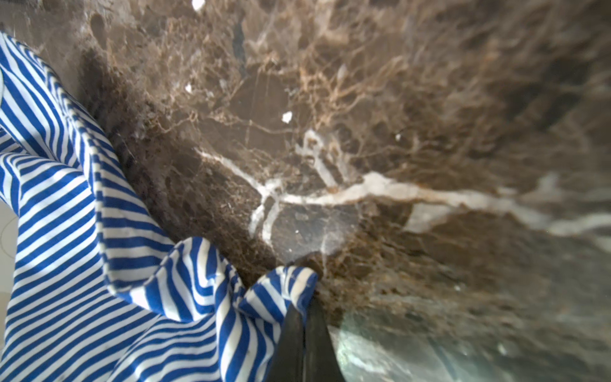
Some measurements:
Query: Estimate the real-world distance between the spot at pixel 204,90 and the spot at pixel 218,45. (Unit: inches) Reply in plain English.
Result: The distance separating the spot at pixel 204,90 and the spot at pixel 218,45 is roughly 0.7 in.
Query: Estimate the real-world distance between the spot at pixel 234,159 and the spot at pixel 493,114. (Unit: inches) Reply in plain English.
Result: The distance separating the spot at pixel 234,159 and the spot at pixel 493,114 is roughly 3.5 in.
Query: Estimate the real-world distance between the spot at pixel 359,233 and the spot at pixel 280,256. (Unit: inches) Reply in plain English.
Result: The distance separating the spot at pixel 359,233 and the spot at pixel 280,256 is roughly 1.6 in.
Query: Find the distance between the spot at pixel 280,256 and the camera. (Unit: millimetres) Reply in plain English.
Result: The depth of the spot at pixel 280,256 is 99 mm.
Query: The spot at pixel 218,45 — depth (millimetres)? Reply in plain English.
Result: The distance between the lens and the spot at pixel 218,45 is 85 mm.
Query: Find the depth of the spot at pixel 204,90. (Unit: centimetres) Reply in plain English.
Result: Measured from the camera, the spot at pixel 204,90 is 9.5 cm away.
